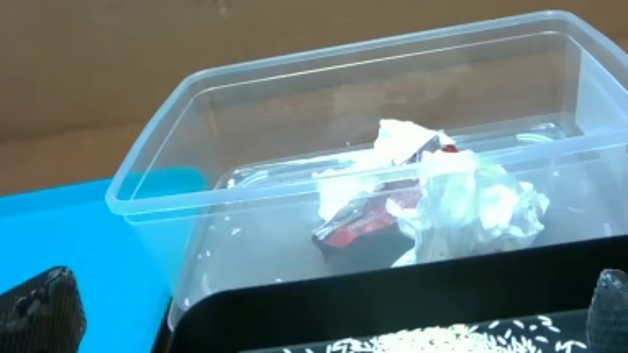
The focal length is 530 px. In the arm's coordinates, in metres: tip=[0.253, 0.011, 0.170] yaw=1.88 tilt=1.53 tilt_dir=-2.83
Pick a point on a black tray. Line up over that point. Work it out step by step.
Black tray: at (486, 288)
Going straight down, the gripper lands: below the image
Error right in the image ≈ 0.053 m
Error up in the image ≈ 0.148 m
Image right, in the arm's axes = (cos(yaw), sin(yaw)) = (cos(1.88), sin(1.88)) = (-0.304, 0.953)
Image up, in the arm's axes = (-sin(yaw), cos(yaw)) = (-0.953, -0.304)
Move = error right * image right + error up * image up = 0.053 * (-0.304, 0.953) + 0.148 * (-0.953, -0.304) = (-0.157, 0.006) m
New position = tip + move = (0.253, 0.011) + (-0.157, 0.006) = (0.096, 0.017) m
Length of the move = sqrt((-0.157)^2 + 0.006^2) = 0.157 m
Lined up to begin with (within 0.02 m)? 0.157 >= 0.02, so no
